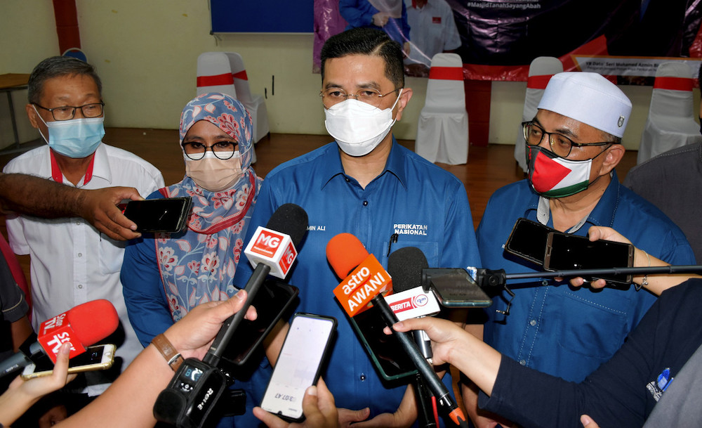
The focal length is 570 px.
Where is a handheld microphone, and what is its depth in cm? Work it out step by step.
Position in the image: (411, 293)
Opposite edges: (402, 248), (429, 362)
Apparent span = √((429 - 402)² + (362 - 248)²) = 117 px
Real span ≈ 15.3 cm
Distance = focal length · real span / apparent span = 570 · 15.3 / 117 = 74.5 cm
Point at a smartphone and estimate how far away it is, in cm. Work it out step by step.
Position in the image: (297, 364)
Opposite edges: (276, 414), (319, 315)
Apparent span = √((319 - 276)² + (414 - 315)²) = 108 px
Real span ≈ 14.1 cm
Distance = focal length · real span / apparent span = 570 · 14.1 / 108 = 74.4 cm
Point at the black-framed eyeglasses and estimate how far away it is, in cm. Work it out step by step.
Position in the image: (553, 139)
Opposite edges: (524, 132), (614, 143)
Apparent span = √((614 - 524)² + (143 - 132)²) = 91 px
Real span ≈ 16.7 cm
Distance = focal length · real span / apparent span = 570 · 16.7 / 91 = 104.6 cm
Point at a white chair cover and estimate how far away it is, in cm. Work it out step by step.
Position in the image: (534, 97)
Opposite edges: (516, 160), (547, 56)
Apparent span = √((547 - 516)² + (160 - 56)²) = 109 px
Real span ≈ 68.0 cm
Distance = focal length · real span / apparent span = 570 · 68.0 / 109 = 355.6 cm
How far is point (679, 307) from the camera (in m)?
0.789
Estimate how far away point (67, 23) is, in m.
4.321
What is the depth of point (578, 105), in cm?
102.5
